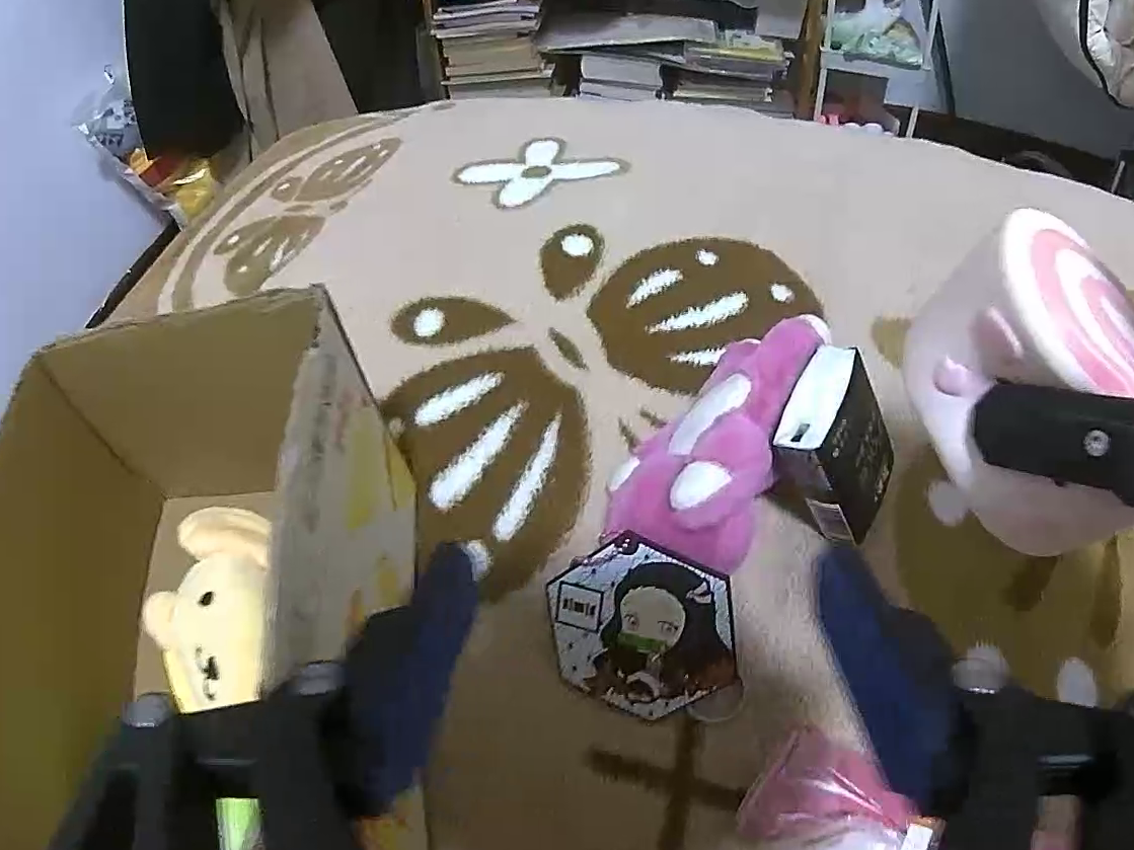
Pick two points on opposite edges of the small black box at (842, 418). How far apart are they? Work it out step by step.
Actual span ~ 6.4 cm
Edge pixels: (814, 521), (860, 354)
Span in pixels = sqrt((860 - 814)**2 + (521 - 354)**2) = 173 px
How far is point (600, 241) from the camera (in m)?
0.34
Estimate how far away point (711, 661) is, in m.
0.19
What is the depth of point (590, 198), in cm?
37.6
